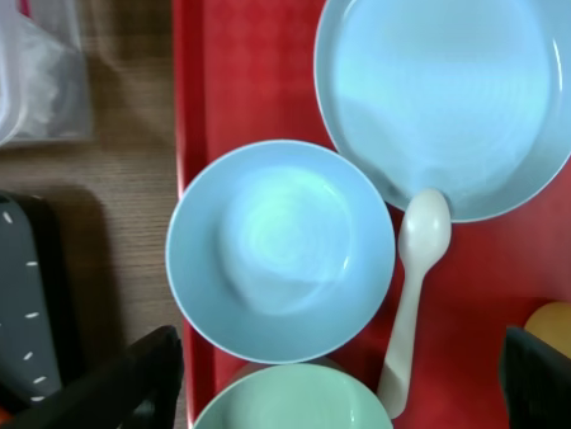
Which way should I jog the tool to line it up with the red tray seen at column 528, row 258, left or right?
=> right
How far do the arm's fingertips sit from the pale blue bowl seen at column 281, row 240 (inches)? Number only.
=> 6.7
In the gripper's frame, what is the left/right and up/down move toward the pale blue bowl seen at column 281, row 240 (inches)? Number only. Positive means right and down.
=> -1.6, 2.5
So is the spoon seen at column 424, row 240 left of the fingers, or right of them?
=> right
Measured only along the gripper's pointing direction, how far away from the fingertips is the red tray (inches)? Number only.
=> 7.0
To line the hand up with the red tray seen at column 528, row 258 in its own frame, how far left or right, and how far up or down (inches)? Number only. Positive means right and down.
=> 5.2, 3.7
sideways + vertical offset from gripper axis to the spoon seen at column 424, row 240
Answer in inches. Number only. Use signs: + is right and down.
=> 1.9, 2.3
